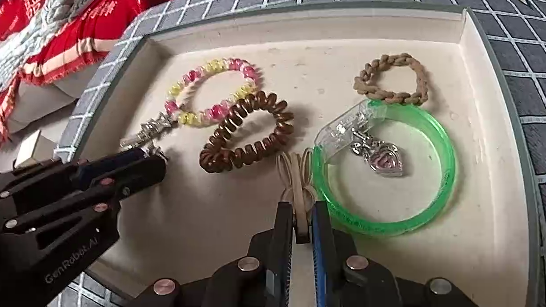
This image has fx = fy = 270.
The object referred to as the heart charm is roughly 3.0 cm long.
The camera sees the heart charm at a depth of 14.2 cm.
